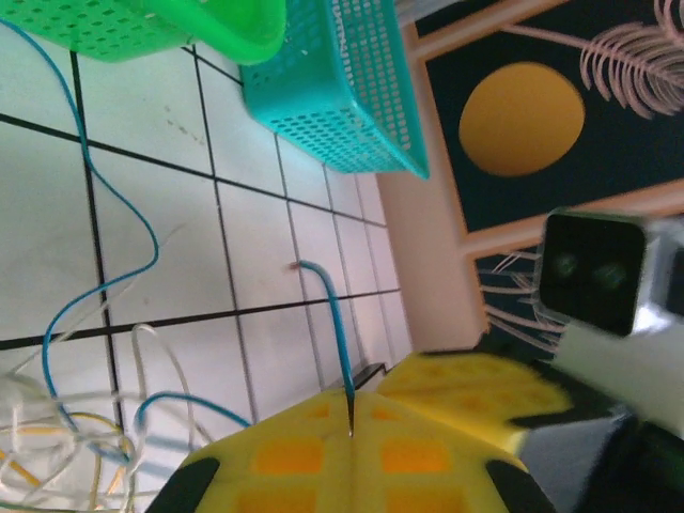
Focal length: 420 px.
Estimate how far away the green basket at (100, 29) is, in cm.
20.4
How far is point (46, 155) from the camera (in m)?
0.200
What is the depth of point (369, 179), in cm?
64.2
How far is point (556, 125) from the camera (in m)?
0.638
